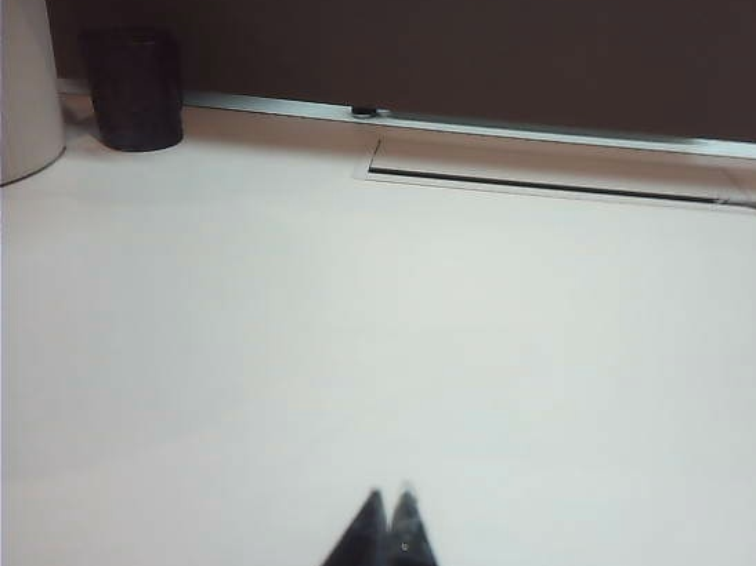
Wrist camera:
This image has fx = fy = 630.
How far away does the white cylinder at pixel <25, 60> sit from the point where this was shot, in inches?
It's roughly 19.7 inches from the lens.
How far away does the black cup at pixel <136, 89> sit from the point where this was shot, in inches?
It's roughly 22.6 inches from the lens.
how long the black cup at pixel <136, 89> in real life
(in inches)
Somewhere around 4.4 inches.
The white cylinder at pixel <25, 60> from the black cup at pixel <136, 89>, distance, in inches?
About 3.6 inches, straight-line.
